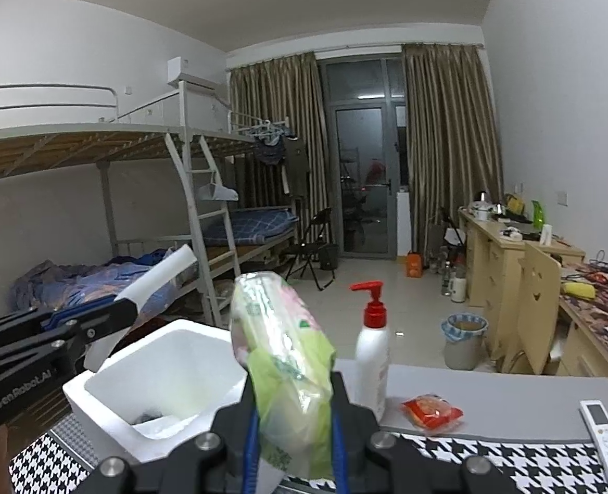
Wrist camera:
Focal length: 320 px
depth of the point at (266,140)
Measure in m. 2.882 m
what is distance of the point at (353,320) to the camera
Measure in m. 2.249 m
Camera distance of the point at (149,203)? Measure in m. 2.746 m
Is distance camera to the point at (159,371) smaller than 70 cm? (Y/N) Y
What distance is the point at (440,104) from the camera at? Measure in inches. 122.1 in
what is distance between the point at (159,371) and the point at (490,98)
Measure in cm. 392.5 cm
